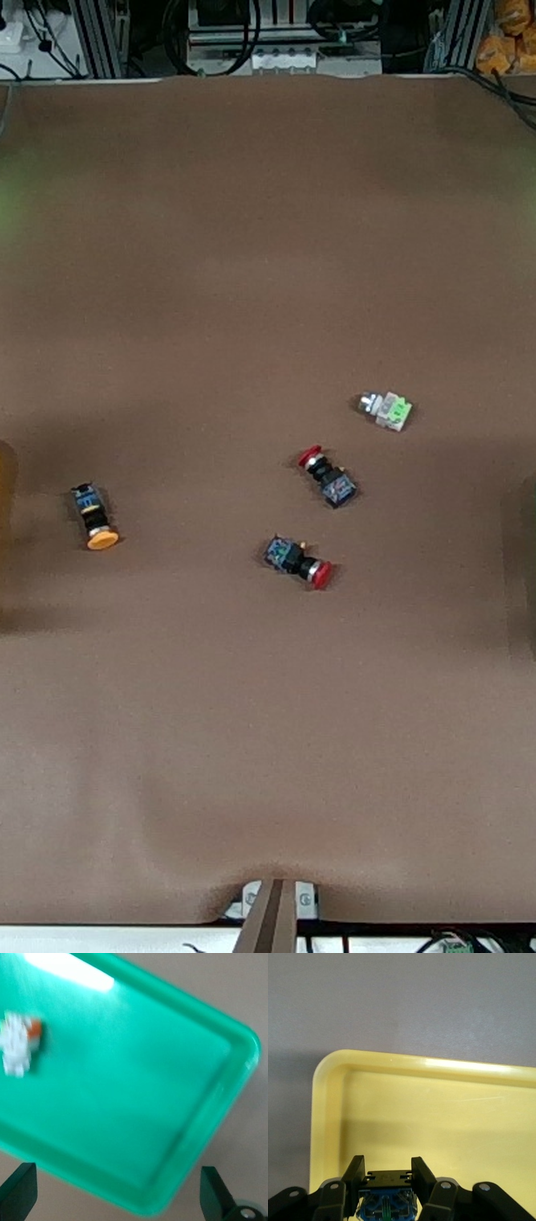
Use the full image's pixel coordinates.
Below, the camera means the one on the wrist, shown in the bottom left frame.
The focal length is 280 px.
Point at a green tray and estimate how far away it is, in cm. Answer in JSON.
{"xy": [142, 1095], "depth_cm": 32.8}
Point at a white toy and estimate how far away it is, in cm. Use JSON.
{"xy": [18, 1046], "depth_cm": 28.2}
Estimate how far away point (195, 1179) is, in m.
0.354
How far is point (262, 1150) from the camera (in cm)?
34.2
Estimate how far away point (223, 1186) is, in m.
0.126
